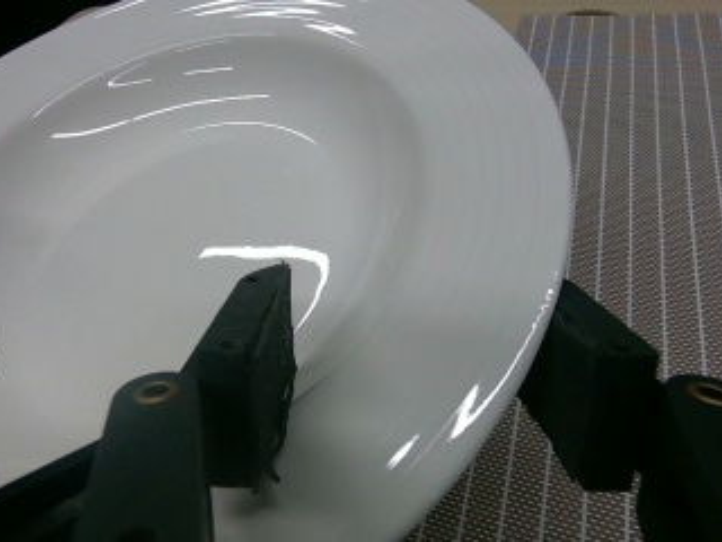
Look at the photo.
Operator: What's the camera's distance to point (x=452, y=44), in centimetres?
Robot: 12.1cm
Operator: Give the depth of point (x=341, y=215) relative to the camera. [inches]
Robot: 5.1in
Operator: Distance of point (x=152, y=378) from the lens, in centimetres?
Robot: 6.8cm
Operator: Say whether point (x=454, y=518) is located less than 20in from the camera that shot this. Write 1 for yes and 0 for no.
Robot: 1
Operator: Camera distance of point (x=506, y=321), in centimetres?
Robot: 7.6cm
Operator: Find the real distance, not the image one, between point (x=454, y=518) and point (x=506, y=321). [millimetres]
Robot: 123mm
